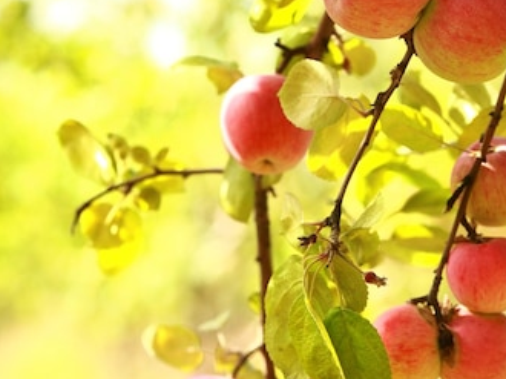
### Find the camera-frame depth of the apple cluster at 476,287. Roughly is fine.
About 108 cm

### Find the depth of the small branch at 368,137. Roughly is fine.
About 92 cm

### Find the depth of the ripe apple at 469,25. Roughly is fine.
About 95 cm

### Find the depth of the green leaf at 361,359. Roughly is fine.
About 91 cm

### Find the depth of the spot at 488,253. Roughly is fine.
About 107 cm

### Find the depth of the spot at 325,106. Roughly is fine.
About 100 cm

